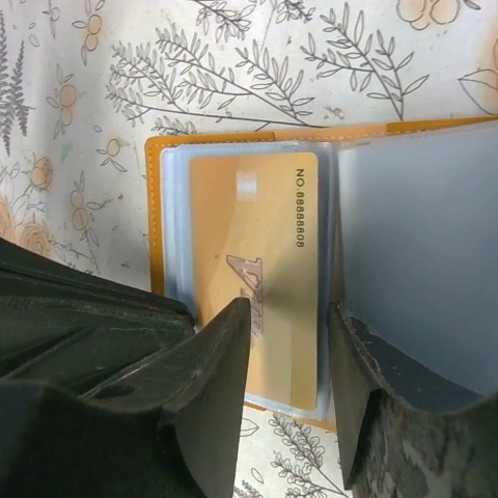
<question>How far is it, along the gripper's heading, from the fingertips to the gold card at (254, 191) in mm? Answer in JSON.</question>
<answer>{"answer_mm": 30}</answer>
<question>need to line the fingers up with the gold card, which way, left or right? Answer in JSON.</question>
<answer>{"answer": "left"}</answer>
